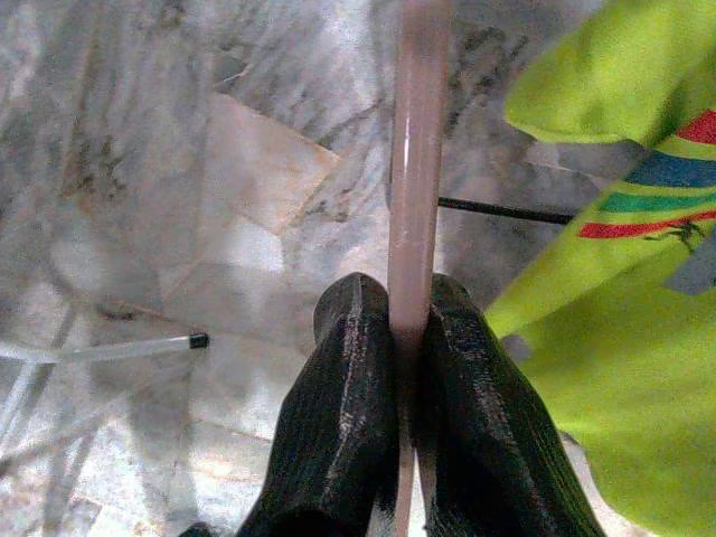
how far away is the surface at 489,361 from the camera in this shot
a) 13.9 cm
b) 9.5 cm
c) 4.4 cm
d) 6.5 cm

d) 6.5 cm

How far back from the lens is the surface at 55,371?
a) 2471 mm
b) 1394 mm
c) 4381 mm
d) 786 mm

d) 786 mm

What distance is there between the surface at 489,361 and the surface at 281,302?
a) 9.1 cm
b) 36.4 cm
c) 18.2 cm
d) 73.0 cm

d) 73.0 cm

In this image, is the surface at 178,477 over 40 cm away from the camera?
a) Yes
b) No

a) Yes

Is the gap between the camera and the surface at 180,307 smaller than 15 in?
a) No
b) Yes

a) No

